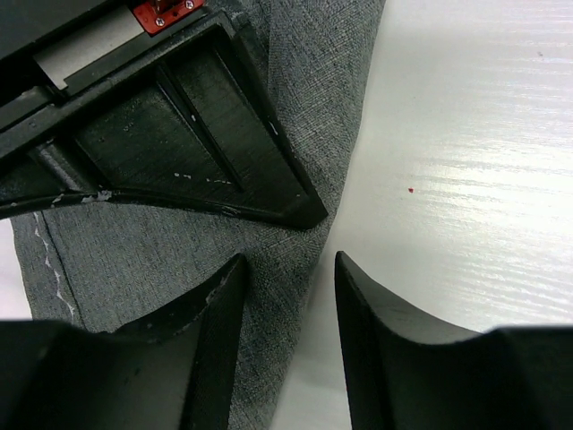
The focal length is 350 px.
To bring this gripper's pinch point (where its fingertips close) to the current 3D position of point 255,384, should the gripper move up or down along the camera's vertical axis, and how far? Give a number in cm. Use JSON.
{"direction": "down", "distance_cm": 6.0}

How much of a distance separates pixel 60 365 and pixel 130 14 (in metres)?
0.091

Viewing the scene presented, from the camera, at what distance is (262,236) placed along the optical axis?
165 millimetres

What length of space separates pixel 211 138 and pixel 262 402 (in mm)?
124

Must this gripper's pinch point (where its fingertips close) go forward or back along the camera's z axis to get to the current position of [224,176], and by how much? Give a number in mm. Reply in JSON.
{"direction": "back", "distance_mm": 31}

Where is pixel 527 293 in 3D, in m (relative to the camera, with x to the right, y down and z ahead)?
(0.090, 0.029, 0.133)

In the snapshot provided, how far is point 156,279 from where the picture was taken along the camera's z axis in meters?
0.191

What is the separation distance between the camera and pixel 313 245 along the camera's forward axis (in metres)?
0.159

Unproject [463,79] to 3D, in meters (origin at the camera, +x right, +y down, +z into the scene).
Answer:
(0.072, -0.057, 0.145)

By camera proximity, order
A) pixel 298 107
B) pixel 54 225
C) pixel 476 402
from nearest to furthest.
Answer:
pixel 476 402 → pixel 298 107 → pixel 54 225

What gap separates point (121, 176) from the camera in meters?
0.105

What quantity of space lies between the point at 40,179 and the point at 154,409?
69mm

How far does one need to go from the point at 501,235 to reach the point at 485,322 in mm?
35

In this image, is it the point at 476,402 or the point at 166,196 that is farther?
the point at 166,196

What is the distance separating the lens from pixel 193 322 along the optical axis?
8.0 cm

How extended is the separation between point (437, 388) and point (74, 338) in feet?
0.163

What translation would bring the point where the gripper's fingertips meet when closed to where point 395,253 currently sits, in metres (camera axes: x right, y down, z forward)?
(0.046, -0.003, 0.002)

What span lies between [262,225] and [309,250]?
0.025m

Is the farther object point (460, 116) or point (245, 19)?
point (245, 19)

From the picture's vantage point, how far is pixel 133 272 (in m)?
0.197

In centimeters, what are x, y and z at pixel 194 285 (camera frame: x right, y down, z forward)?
(-5.0, 3.6, 18.2)

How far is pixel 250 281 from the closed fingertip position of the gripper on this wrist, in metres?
0.027

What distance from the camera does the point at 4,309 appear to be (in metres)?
0.235

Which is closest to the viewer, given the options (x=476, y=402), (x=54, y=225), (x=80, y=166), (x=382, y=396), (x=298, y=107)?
(x=476, y=402)

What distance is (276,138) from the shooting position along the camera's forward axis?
0.404 feet

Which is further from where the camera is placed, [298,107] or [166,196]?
[298,107]

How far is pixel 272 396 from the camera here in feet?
0.536
